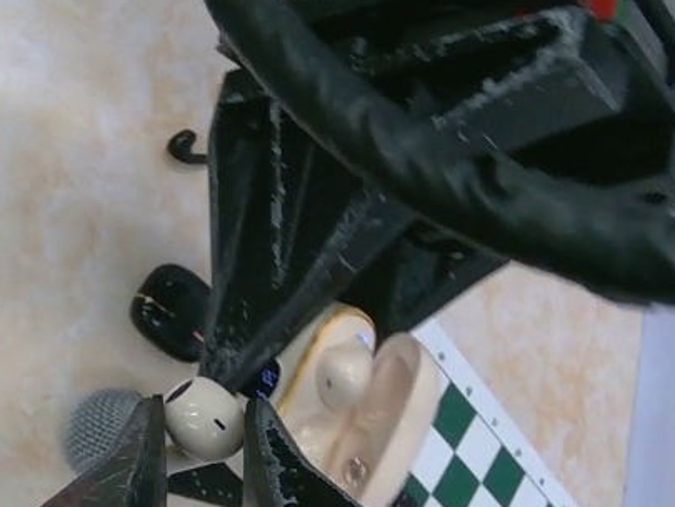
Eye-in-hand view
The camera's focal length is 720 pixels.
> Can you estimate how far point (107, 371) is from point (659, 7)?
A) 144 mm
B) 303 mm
B) 303 mm
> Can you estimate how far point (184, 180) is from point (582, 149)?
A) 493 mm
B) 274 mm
B) 274 mm
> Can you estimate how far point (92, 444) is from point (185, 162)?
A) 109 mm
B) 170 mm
B) 170 mm
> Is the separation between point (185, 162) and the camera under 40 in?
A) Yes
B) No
A) Yes
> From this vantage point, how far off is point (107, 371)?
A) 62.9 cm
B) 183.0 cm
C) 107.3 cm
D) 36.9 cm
D) 36.9 cm
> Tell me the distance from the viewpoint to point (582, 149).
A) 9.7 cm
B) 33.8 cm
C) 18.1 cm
C) 18.1 cm
